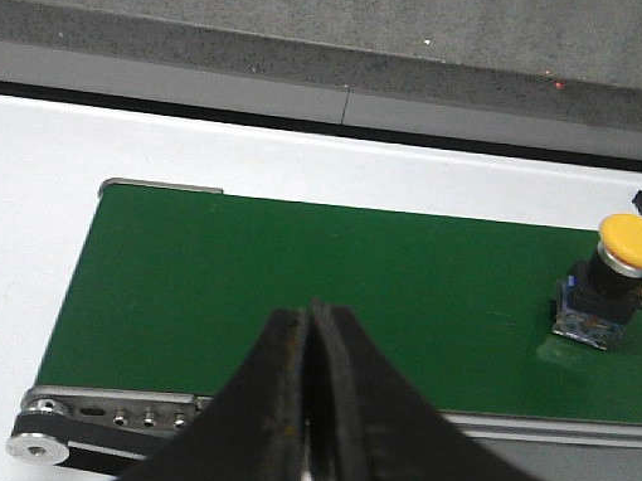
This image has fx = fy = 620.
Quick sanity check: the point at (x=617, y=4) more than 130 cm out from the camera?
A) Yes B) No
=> B
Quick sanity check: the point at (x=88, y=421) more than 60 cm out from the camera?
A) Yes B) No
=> B
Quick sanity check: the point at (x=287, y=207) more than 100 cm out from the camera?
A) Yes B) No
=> B
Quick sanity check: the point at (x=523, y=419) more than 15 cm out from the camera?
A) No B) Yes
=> B
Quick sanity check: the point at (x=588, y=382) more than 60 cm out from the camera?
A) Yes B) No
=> B
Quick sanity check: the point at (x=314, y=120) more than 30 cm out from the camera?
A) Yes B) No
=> A
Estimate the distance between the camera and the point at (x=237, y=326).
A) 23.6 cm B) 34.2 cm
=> B
